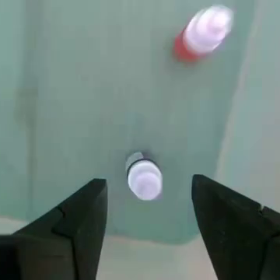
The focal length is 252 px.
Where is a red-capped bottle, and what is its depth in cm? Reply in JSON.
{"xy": [201, 33], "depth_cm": 11.8}
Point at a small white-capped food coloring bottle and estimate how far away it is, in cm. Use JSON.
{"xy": [144, 178], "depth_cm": 12.9}
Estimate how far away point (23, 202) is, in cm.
16.2
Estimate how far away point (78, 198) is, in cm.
7.9
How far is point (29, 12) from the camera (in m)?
0.15
